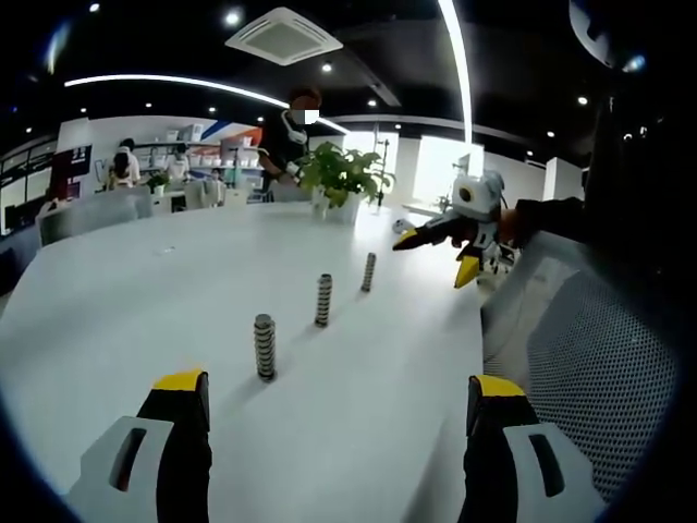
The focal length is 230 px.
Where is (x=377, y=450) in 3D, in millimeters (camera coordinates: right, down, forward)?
(20, 119, 117)

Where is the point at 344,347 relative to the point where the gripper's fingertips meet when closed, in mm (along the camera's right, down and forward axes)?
(-5, 18, 105)

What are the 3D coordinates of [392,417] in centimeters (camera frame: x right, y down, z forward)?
(3.4, 11.0, 14.5)

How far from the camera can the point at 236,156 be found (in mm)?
3339

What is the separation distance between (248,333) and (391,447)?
169mm

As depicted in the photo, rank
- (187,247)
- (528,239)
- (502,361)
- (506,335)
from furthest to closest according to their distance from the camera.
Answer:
1. (187,247)
2. (528,239)
3. (506,335)
4. (502,361)

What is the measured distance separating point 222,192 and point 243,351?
2954 millimetres

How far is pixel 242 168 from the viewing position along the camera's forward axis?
3772 mm

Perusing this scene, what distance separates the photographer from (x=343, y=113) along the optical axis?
4.282 meters

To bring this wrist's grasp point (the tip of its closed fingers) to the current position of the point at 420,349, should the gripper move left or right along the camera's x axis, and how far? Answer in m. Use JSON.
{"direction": "right", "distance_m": 0.076}

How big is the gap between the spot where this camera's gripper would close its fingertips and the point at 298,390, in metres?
0.071

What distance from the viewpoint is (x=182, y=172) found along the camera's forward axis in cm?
271.0

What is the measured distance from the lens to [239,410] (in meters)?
0.130

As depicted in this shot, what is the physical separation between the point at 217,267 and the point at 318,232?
0.386 m

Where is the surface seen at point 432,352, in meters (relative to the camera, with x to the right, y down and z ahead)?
(0.092, 0.088, 0.224)

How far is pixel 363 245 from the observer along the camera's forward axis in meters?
0.608

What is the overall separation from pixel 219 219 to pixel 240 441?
0.824m

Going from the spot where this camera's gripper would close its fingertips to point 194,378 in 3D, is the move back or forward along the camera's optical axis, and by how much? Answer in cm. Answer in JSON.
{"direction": "back", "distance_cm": 3.5}

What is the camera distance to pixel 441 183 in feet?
13.713

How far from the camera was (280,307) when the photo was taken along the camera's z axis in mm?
272

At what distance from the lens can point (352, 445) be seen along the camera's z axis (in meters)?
0.121

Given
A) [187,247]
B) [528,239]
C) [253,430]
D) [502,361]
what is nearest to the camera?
[253,430]

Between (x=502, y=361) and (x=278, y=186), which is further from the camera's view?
(x=278, y=186)

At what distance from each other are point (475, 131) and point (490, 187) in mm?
4832

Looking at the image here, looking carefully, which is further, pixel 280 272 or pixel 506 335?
pixel 280 272

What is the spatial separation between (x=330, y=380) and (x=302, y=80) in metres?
4.614

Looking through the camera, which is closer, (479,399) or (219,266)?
(479,399)
